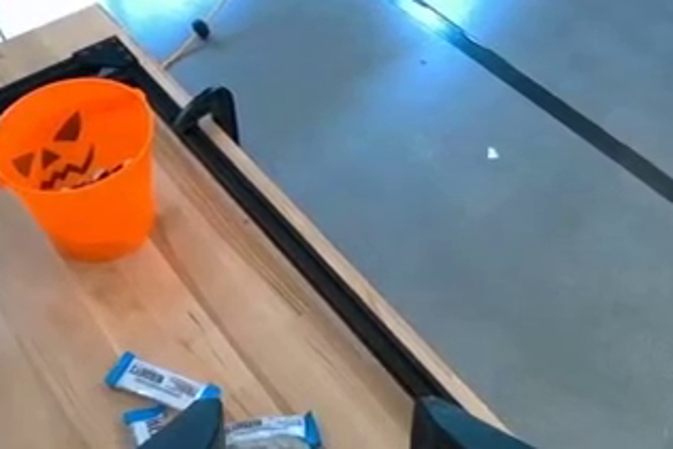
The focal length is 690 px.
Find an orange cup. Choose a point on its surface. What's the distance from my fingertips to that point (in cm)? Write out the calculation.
Where the fingertips would meet: at (330, 425), depth ≈ 10.9 cm
Orange cup: at (71, 137), depth ≈ 68.5 cm
Forward = object depth − fingertip depth = 68.5 − 10.9 = 57.6 cm
Right of the fingertips ≈ -20.1 cm
Down from the fingertips ≈ -18.8 cm
Total distance = √(forward² + right² + down²) = √(57.6² + (-20.1)² + (-18.8)²) = 63.8 cm
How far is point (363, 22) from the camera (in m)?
2.300
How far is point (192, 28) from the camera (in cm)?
228.1
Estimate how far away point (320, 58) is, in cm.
220.3
